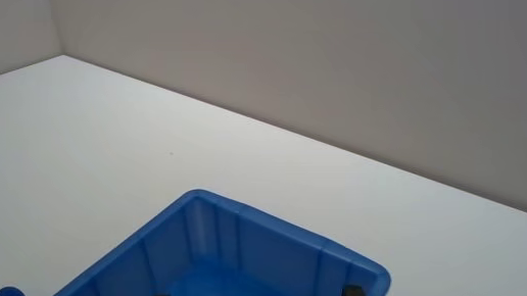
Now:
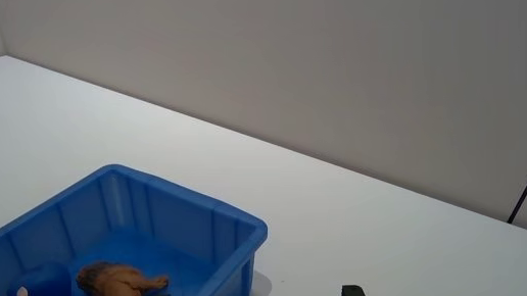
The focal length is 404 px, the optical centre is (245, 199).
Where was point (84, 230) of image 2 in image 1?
[166, 264]
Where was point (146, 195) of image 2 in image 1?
[236, 226]
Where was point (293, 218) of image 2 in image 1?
[394, 248]
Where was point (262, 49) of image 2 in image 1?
[352, 49]
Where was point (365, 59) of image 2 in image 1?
[482, 61]
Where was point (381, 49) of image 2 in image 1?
[506, 49]
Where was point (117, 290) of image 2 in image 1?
out of view
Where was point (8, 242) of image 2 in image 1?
[92, 288]
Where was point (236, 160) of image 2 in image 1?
[318, 174]
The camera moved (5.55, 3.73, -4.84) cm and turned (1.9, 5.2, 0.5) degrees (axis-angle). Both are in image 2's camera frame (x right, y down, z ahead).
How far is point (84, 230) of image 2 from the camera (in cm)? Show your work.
In image 1: (166, 264)
Lens distortion: small
Corrected for the turn = (166, 264) rotated by (-1.9, -5.2, -0.5) degrees = (127, 280)
Parallax in y = 280 - 230 = 50 px
Pixels from centre = 280 - 199 = 81 px
Depth = (focal length × move down - pixels from centre × move ahead) / parallax = (404 × 3.73 - 81 × (-4.84)) / 50 = (1506.92 - (-392.04)) / 50 = 1898.96 / 50 = 38.0 cm
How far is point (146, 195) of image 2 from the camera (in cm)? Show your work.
In image 1: (236, 226)
Lens distortion: small
Corrected for the turn = (236, 226) rotated by (-1.9, -5.2, -0.5) degrees = (199, 240)
Parallax in x = 199 - 146 = 53 px
Pixels from centre = 199 - 245 = -46 px
Depth = (focal length × move right - pixels from centre × move ahead) / parallax = (404 × 5.55 - (-46) × (-4.84)) / 53 = (2242.2 - 222.64) / 53 = 2019.56 / 53 = 38.1 cm
